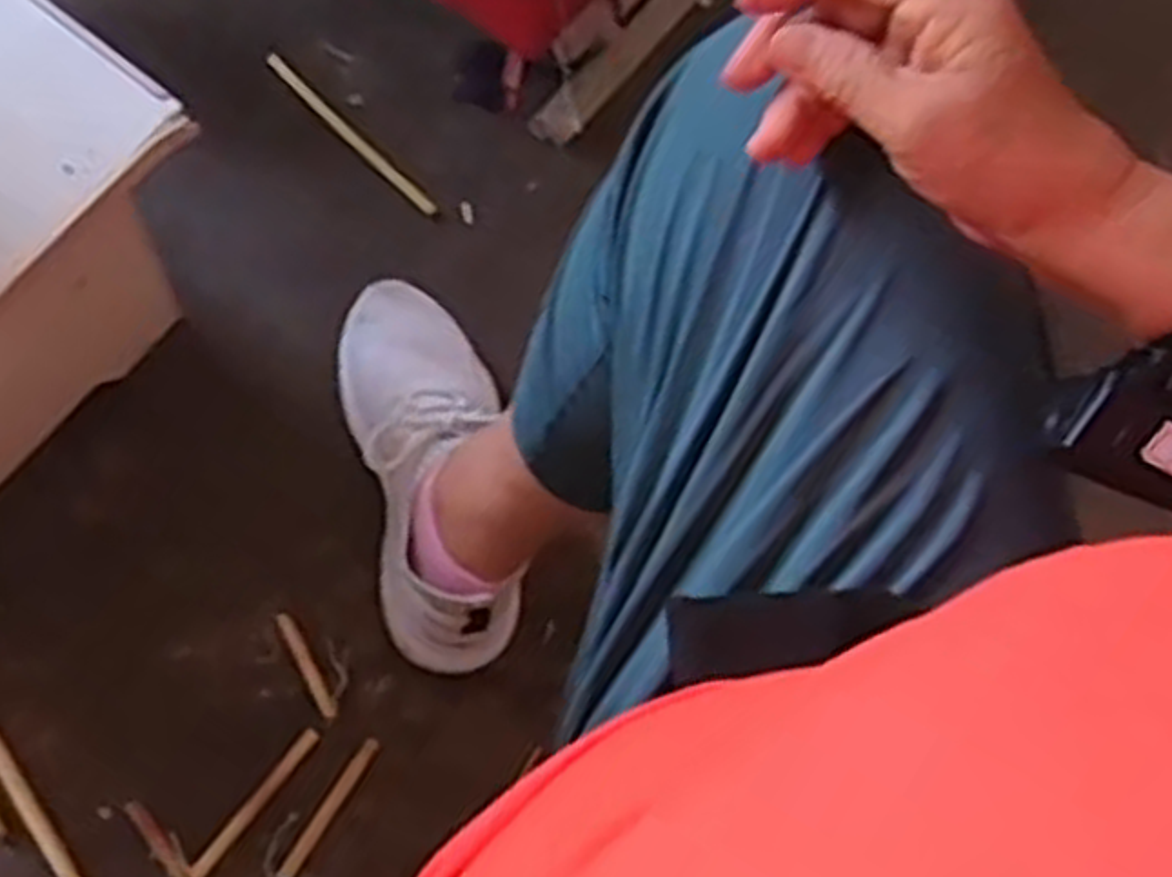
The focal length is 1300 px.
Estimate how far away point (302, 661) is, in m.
0.841
